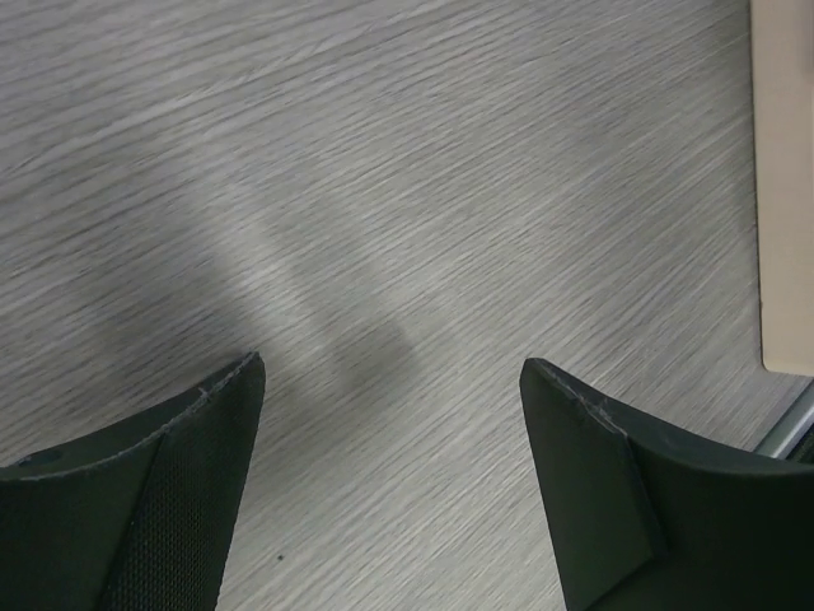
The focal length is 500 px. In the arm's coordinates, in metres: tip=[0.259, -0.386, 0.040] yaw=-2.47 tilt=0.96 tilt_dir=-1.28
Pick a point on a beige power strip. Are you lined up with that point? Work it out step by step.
Beige power strip: pixel (781, 22)
Where the gripper would land if lowered vertically: (362, 360)
Error right in the image ≈ 0.231 m
Error up in the image ≈ 0.167 m
Image right, in the arm's axes = (cos(yaw), sin(yaw)) = (cos(-2.47), sin(-2.47)) = (-0.783, -0.622)
Image up, in the arm's axes = (-sin(yaw), cos(yaw)) = (0.622, -0.783)
Move = error right * image right + error up * image up = 0.231 * (-0.783, -0.622) + 0.167 * (0.622, -0.783) = (-0.077, -0.274) m
Goal = tip + move = (0.259, -0.386) + (-0.077, -0.274) = (0.182, -0.660) m
Distance to move = sqrt((-0.077)^2 + (-0.274)^2) = 0.285 m
Lined up (within 0.02 m)? 0.285 >= 0.02, so no
